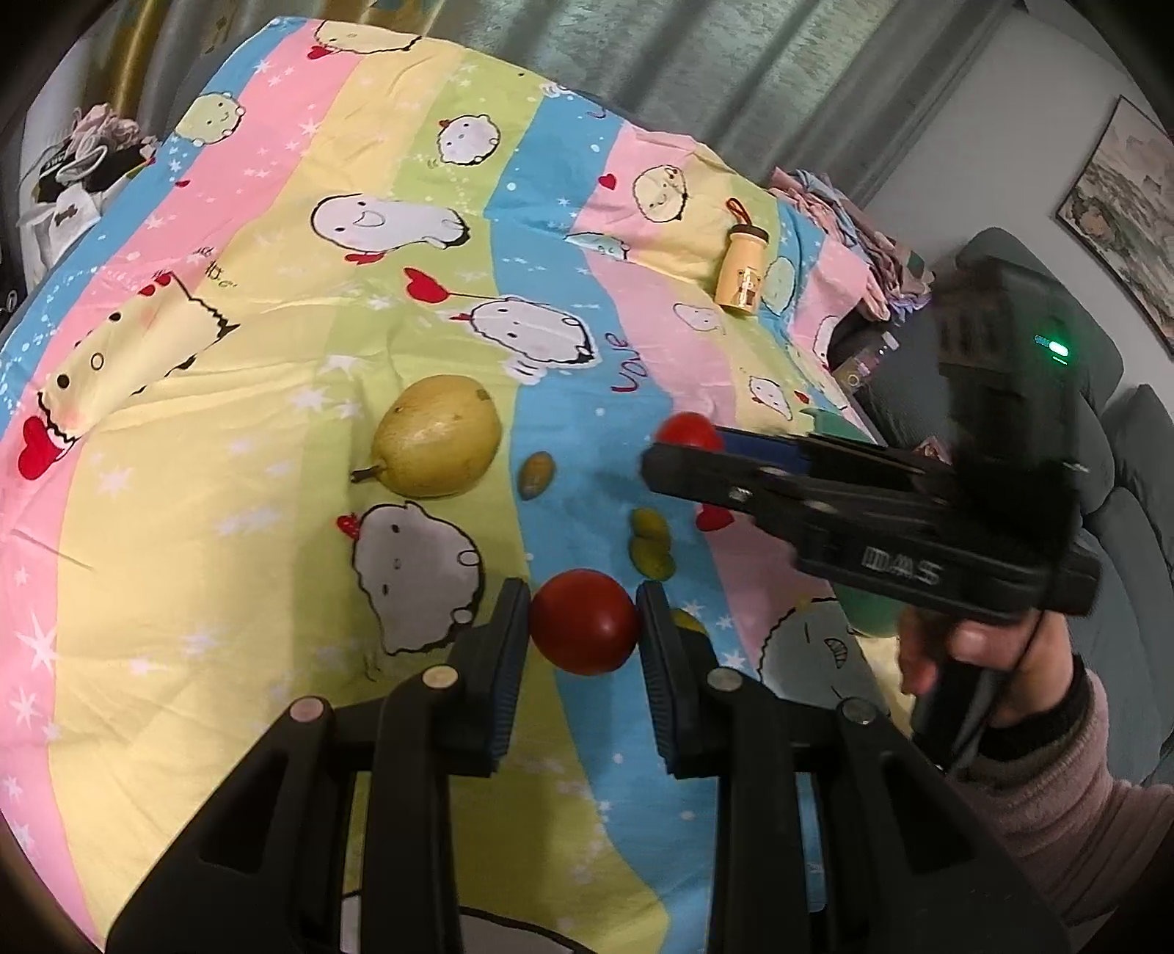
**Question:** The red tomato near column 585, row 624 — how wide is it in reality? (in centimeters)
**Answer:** 2.9

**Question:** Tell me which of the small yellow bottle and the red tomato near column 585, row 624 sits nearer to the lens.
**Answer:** red tomato

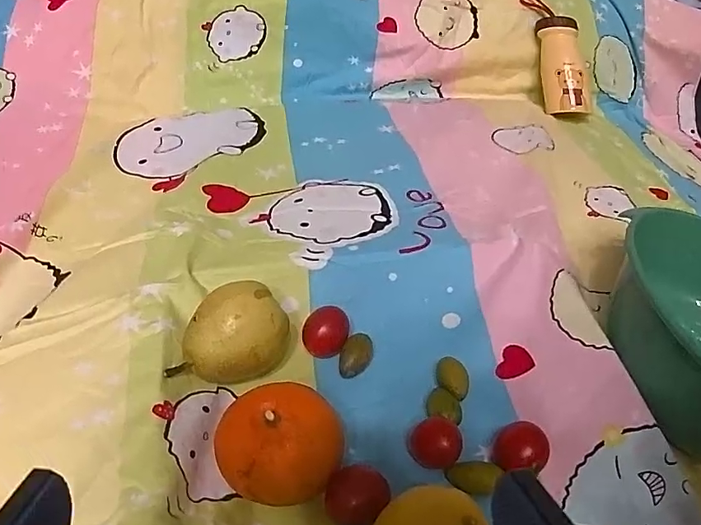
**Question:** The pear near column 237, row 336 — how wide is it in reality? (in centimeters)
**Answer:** 5.8

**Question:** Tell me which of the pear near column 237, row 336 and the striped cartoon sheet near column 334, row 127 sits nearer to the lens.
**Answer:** pear

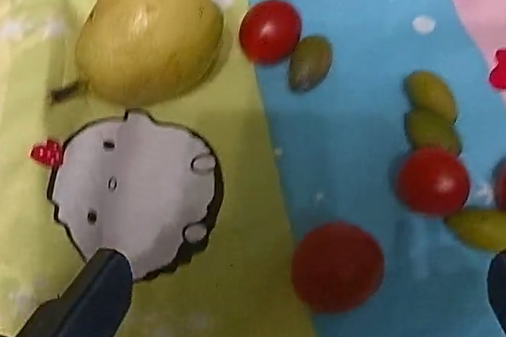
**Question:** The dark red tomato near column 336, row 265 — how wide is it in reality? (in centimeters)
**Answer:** 3.2

